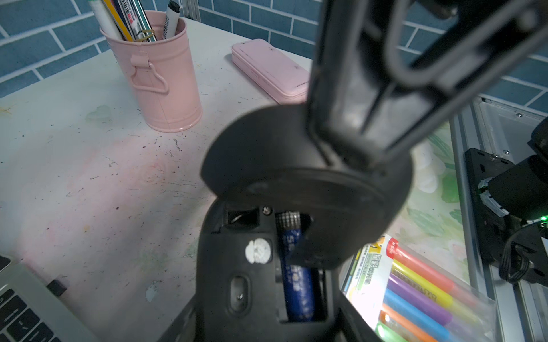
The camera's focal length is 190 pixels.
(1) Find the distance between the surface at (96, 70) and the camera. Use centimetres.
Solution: Around 35.9 centimetres.
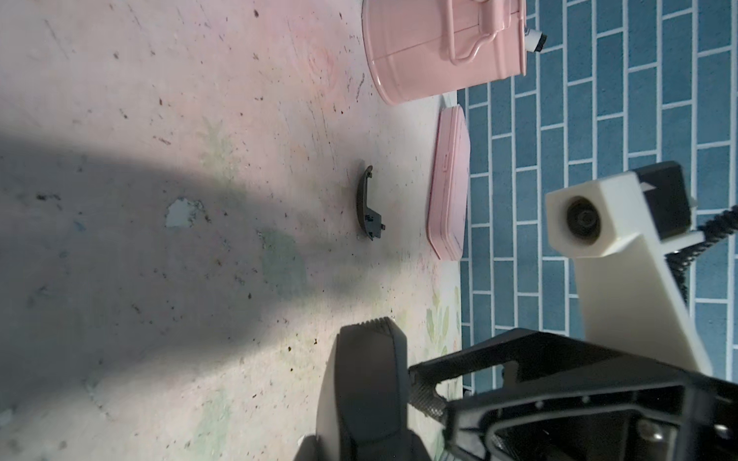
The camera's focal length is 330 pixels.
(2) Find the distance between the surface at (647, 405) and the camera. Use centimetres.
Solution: Around 10.8 centimetres.
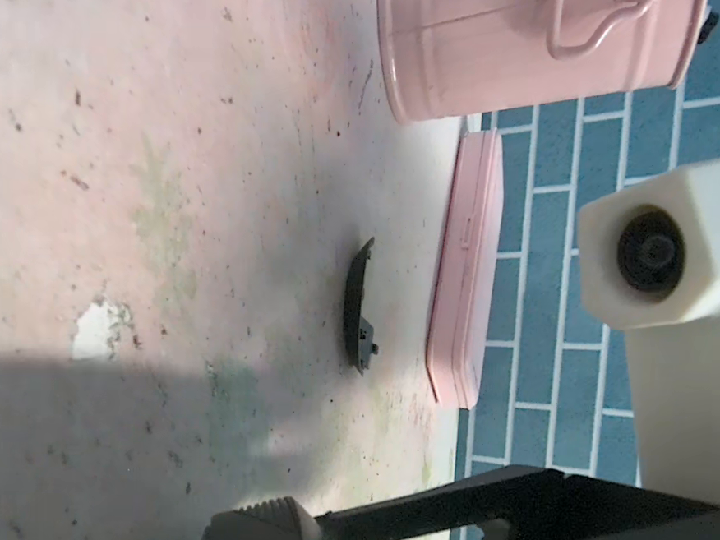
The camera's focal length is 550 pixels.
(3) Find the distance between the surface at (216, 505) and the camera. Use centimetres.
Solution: Around 13.4 centimetres.
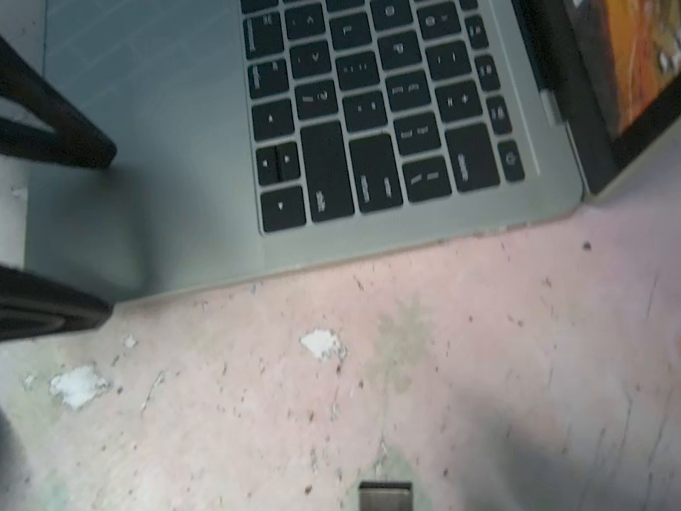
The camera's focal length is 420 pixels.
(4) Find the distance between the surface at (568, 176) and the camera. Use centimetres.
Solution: Around 16.1 centimetres.
